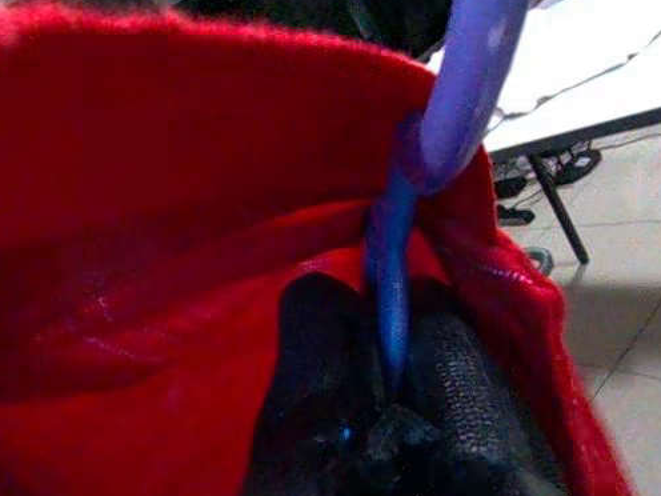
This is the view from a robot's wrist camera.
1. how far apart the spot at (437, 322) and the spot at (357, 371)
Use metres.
0.014
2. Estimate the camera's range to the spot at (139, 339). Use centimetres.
11.7
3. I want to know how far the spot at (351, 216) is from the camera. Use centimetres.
10.0
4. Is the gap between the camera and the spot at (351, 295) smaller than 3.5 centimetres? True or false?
false
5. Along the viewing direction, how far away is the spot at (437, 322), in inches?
2.8
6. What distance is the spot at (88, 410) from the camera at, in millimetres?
115
